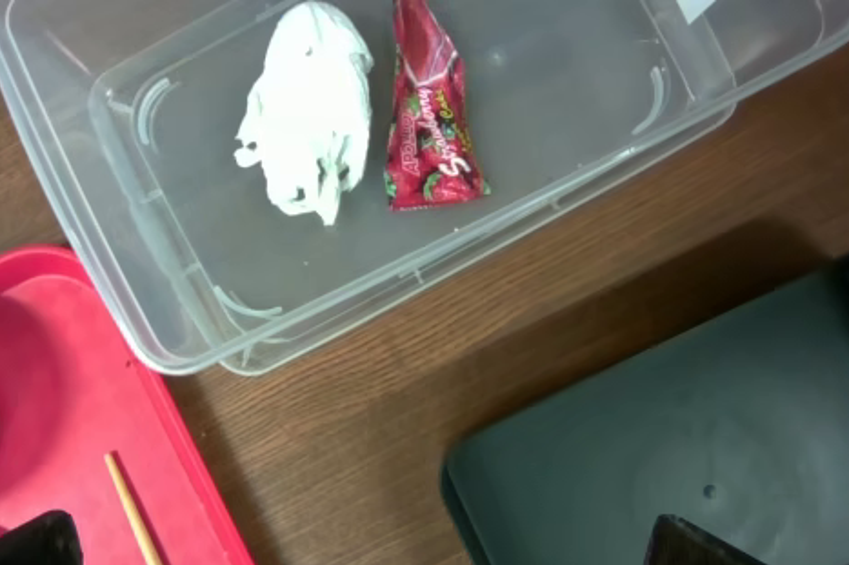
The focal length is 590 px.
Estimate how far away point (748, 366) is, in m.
0.319
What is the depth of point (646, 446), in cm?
31.8
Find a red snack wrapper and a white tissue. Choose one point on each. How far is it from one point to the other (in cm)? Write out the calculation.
Red snack wrapper: pixel (433, 175), depth ≈ 30.8 cm
White tissue: pixel (304, 129), depth ≈ 30.0 cm
Gap in the image plane ≈ 7.0 cm
Depth gap = 30.8 - 30.0 = 0.8 cm
Total distance = √(gap in the image plane² + depth gap²) = √(7.0² + 0.8²) = 7.0 cm
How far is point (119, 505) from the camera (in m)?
0.317
